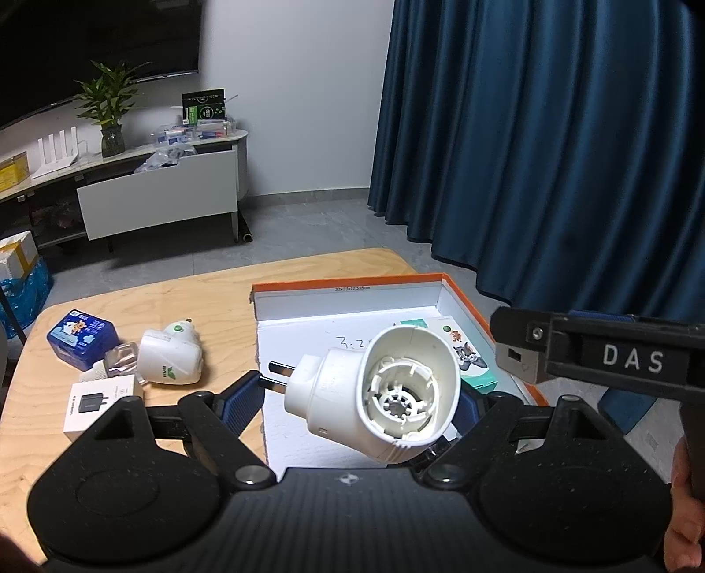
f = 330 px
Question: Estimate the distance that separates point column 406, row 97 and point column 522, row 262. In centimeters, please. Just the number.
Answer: 86.1

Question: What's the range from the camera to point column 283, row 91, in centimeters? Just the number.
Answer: 128.6

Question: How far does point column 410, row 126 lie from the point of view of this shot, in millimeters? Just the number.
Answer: 1285

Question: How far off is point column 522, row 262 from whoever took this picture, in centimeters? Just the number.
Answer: 98.2

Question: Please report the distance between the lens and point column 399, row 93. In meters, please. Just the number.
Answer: 1.281

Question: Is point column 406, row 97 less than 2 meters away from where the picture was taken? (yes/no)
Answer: yes

